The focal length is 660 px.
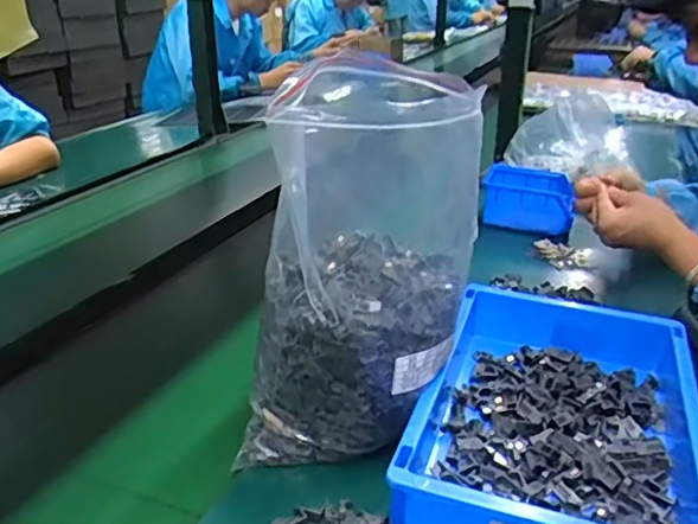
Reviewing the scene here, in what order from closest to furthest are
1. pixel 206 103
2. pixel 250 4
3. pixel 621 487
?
1. pixel 621 487
2. pixel 206 103
3. pixel 250 4

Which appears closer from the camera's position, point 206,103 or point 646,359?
point 646,359

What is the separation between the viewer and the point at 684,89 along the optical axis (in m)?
2.115

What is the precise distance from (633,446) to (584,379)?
0.075m

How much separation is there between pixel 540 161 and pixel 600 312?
52.3 cm

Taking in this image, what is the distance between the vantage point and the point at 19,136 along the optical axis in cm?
133.7

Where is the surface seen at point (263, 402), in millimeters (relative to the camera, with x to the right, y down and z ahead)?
(-71, 116, 551)

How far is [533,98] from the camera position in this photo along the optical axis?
6.734 ft

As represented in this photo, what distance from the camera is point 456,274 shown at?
0.557m

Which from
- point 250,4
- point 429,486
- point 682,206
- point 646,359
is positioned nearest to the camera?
point 429,486

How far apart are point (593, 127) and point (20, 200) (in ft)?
3.260

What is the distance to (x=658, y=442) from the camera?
0.547 metres

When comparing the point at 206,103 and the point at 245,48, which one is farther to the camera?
the point at 245,48

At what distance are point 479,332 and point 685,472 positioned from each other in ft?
0.794

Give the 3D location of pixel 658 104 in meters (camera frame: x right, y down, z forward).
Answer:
(0.872, -0.443, 1.873)

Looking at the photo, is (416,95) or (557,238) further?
(557,238)

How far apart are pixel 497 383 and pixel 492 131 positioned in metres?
0.811

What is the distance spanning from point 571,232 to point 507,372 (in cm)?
44.4

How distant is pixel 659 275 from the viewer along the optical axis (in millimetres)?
821

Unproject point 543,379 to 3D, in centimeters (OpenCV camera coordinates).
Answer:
(17.7, 10.7, 60.4)

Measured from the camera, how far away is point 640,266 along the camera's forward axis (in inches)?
32.71

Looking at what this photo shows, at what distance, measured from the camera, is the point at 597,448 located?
0.536m

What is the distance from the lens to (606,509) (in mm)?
481
